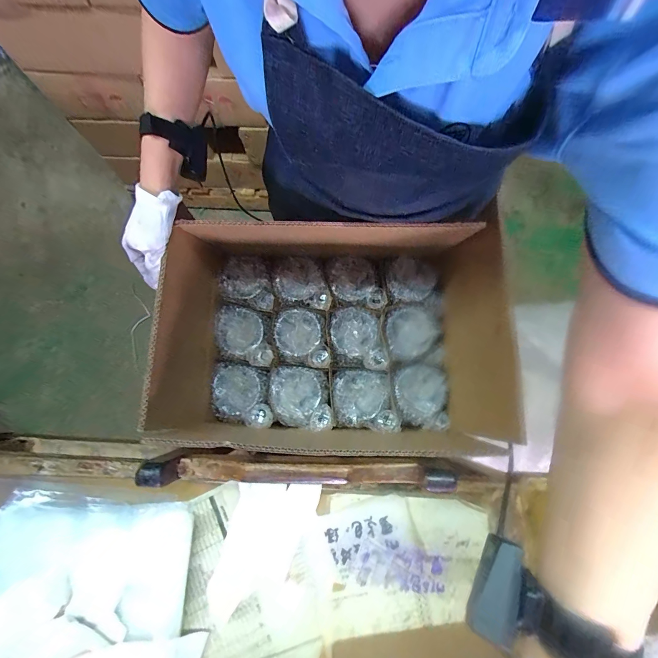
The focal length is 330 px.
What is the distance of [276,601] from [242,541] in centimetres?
8.5

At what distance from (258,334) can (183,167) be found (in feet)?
1.014

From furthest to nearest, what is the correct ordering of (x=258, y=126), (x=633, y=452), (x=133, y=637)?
(x=258, y=126) > (x=133, y=637) > (x=633, y=452)

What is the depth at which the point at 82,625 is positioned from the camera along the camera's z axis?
38.3cm

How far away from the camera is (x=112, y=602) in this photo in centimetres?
39.8

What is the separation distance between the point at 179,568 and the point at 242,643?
123 millimetres

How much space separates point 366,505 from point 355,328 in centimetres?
31.5

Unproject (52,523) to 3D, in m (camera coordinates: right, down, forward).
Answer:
(-0.375, 0.264, 0.441)

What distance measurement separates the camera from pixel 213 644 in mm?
414

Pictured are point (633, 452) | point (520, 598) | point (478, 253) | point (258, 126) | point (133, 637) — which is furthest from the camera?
point (258, 126)

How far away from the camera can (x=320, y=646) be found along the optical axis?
1.329ft

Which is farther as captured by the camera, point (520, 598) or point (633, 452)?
point (520, 598)

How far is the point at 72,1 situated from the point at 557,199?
42.86 inches

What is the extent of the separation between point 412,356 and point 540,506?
290 mm

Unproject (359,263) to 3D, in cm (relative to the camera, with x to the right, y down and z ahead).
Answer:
(6.4, -13.6, 67.5)

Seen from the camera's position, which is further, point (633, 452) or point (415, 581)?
point (415, 581)

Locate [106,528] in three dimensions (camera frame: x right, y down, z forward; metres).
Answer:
(-0.298, 0.267, 0.435)

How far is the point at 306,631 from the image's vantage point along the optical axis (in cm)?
41.1

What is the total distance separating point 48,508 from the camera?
449 millimetres

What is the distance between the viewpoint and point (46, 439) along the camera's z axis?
74.3cm

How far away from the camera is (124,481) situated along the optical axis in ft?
1.536

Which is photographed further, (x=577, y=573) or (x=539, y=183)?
(x=539, y=183)

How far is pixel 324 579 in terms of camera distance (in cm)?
42.6
